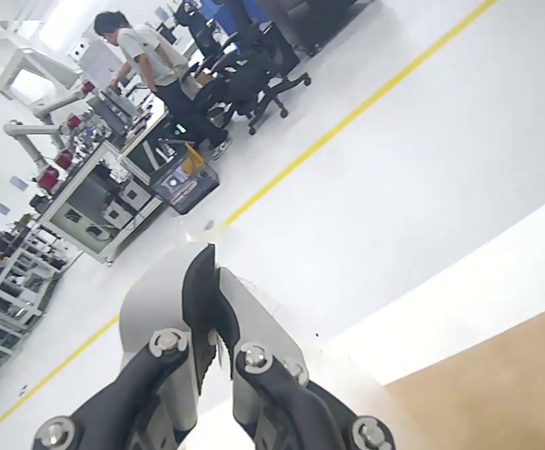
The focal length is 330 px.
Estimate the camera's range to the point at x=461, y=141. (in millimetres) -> 1532
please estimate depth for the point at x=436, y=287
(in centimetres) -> 50.4
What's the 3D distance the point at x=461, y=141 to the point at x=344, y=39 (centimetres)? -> 197.2
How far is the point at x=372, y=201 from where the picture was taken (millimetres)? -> 1611
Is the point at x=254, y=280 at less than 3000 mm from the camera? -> yes
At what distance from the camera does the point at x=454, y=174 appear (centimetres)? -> 144.1
